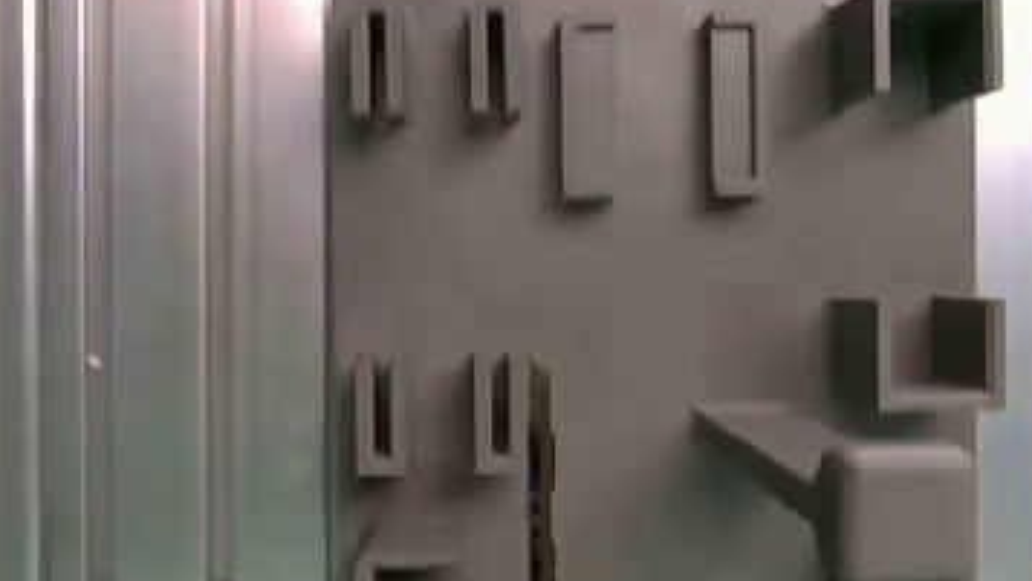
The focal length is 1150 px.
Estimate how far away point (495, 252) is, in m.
0.37
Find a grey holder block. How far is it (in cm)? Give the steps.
Position in the image: (946, 368)
Edges: (831, 356), (1001, 356)
Size in the image = 1001 − 831 = 170 px
True size ≈ 5.0 cm
Depth = focal length × true size / size in the image = 1150 × 5.0 / 170 = 33.8 cm
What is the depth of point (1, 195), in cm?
37.3
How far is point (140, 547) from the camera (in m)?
0.38
